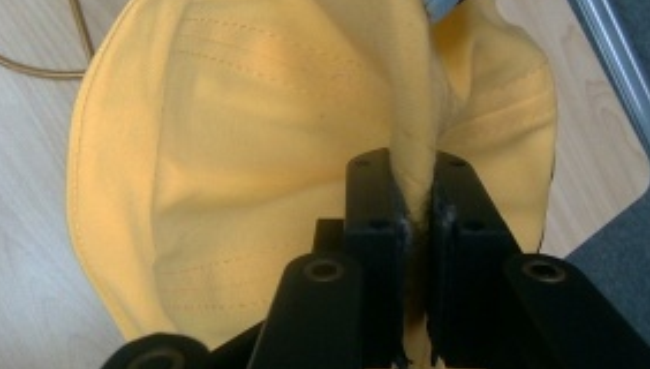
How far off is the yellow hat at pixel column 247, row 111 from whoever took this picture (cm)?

15.0 cm

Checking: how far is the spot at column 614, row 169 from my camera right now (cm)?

44.4 cm

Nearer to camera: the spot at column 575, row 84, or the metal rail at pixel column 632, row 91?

the spot at column 575, row 84

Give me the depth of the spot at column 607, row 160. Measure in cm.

44.2 cm

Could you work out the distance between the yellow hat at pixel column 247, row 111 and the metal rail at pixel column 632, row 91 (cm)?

131.6 cm

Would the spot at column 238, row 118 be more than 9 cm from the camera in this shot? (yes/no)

yes

